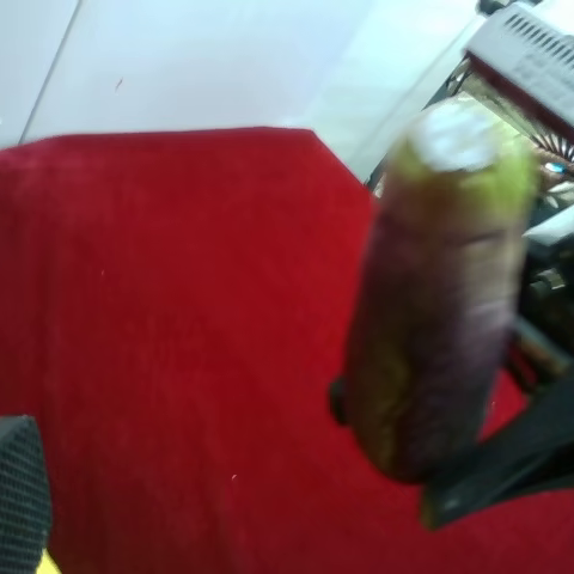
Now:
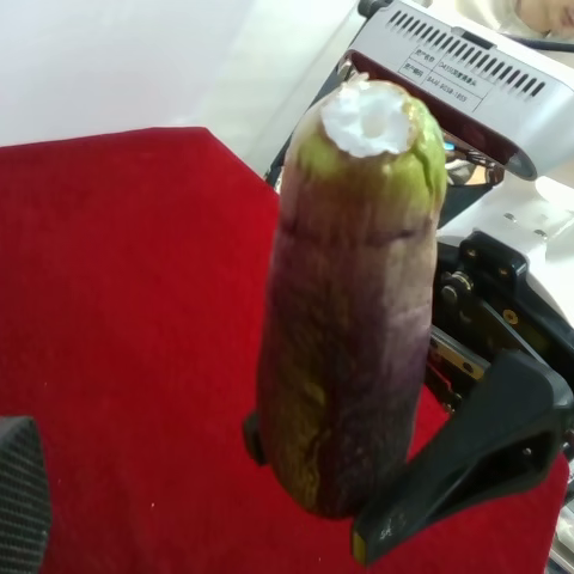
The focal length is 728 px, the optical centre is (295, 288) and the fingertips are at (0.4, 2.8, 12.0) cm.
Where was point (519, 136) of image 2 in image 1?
out of view
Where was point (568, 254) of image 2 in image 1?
out of view
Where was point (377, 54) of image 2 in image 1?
[489, 56]
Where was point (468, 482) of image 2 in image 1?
[540, 469]
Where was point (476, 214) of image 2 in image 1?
out of view
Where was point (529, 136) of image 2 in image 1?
out of view
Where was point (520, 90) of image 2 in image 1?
out of view
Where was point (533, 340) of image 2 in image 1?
out of view
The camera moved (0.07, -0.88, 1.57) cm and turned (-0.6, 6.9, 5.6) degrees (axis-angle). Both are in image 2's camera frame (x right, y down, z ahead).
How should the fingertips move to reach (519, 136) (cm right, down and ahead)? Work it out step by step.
Same point in image 1: out of view, so can't triangulate
Depth by eye ≈ 21.2 cm
Right of the camera = (x − centre x) × depth / focal length = (519 − 295) × 21.2 / 728 = 6.5 cm
Down from the camera = (y − centre y) × depth / focal length = (136 − 288) × 21.2 / 728 = -4.4 cm
From the fingertips = (right, down, depth) − fingertips = (6.5, -4.4, 21.2) − (0.4, 2.8, 12.0) = (6.1, -7.2, 9.2) cm
Would closing now pinch that exact spot? no
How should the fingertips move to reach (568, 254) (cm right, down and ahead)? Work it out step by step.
Same point in image 1: out of view, so can't triangulate
Depth by eye ≈ 24.4 cm
Right of the camera = (x − centre x) × depth / focal length = (568 − 295) × 24.4 / 728 = 9.2 cm
Down from the camera = (y − centre y) × depth / focal length = (254 − 288) × 24.4 / 728 = -1.1 cm
From the fingertips = (right, down, depth) − fingertips = (9.2, -1.1, 24.4) − (0.4, 2.8, 12.0) = (8.8, -3.9, 12.4) cm
Would closing now pinch that exact spot? no
